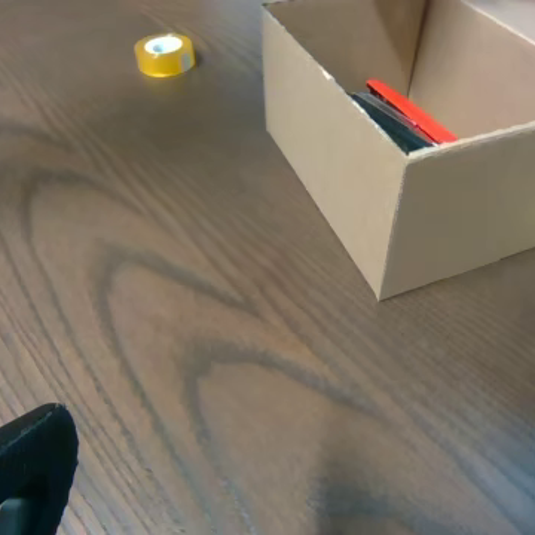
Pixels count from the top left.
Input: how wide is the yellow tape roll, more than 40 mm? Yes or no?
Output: yes
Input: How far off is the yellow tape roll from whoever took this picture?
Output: roughly 450 mm
